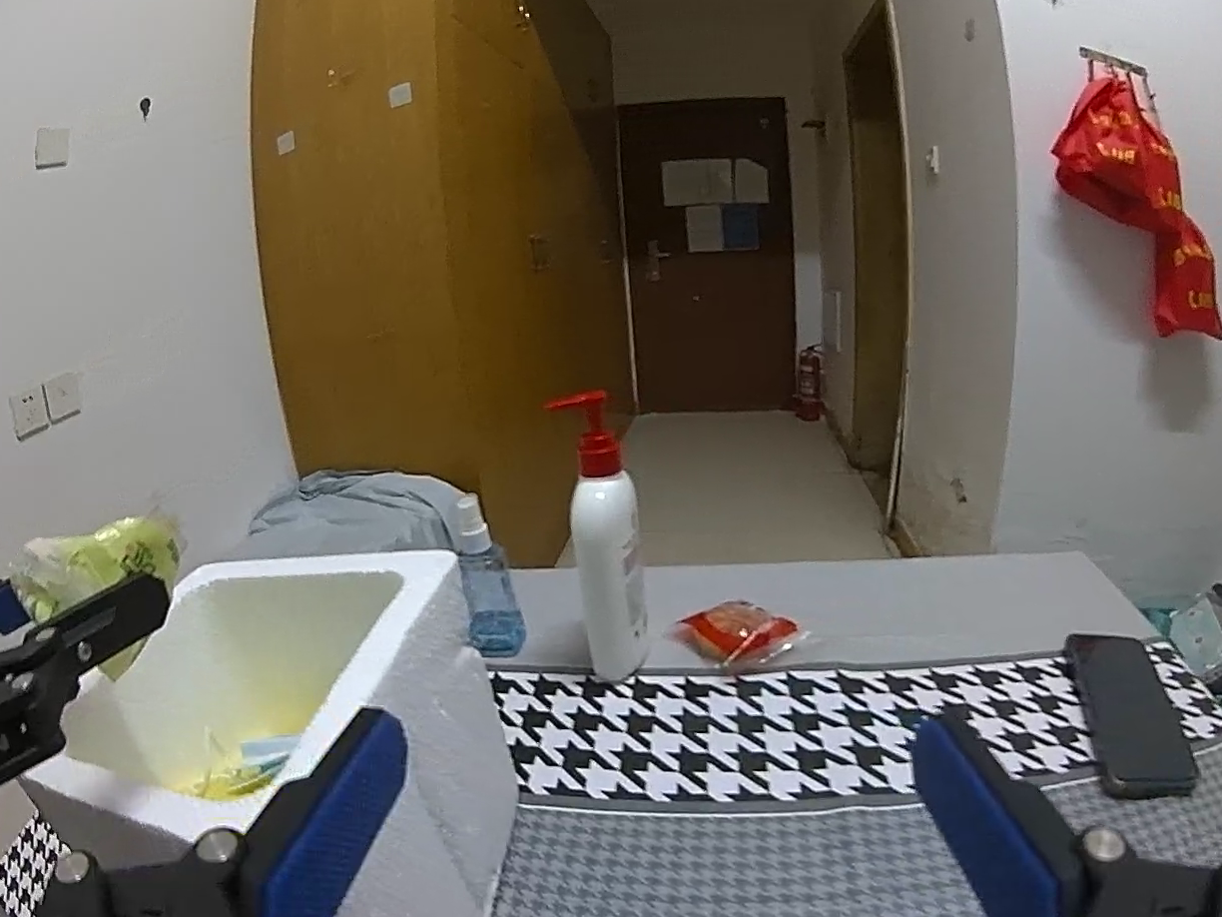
The small red packet is approximately 77mm in width.
The distance between the lens and the black phone is 285mm.
